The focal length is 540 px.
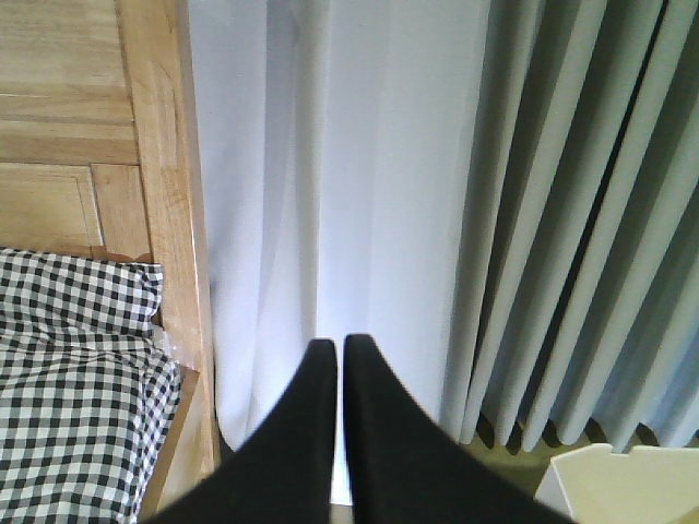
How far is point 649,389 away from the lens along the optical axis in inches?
45.48

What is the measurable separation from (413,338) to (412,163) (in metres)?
0.30

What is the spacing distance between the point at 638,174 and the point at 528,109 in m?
0.26

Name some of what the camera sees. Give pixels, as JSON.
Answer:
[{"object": "bin", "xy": [627, 487]}]

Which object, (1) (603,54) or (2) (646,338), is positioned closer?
(1) (603,54)

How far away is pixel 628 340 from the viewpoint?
3.843 ft

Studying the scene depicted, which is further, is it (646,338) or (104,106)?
(646,338)

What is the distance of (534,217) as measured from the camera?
957mm

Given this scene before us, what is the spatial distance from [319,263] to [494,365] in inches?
22.61

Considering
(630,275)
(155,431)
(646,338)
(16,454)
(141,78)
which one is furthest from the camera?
(646,338)

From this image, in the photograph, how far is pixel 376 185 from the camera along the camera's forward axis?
0.83 meters

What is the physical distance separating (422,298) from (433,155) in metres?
0.24

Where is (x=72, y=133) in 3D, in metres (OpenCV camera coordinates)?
(-0.331, -0.135, 0.686)

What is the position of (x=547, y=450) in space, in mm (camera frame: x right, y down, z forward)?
(480, 479, 1277)

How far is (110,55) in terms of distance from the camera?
64.0cm

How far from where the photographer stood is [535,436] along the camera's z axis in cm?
120.5

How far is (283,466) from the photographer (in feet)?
0.24

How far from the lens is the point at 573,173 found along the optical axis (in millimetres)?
943
